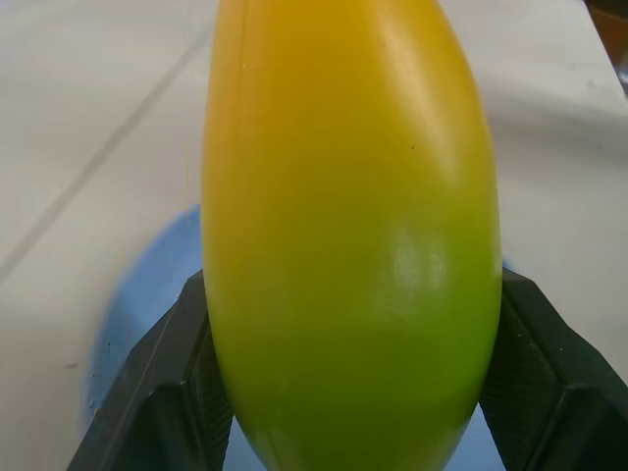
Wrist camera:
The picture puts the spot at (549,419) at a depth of 5.8 cm.
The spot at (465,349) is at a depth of 6.0 cm.
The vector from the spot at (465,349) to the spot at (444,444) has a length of 1.8 cm.
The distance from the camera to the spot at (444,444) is 6.5 cm.
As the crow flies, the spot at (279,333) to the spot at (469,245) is 3.1 cm.
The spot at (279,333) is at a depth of 5.6 cm.
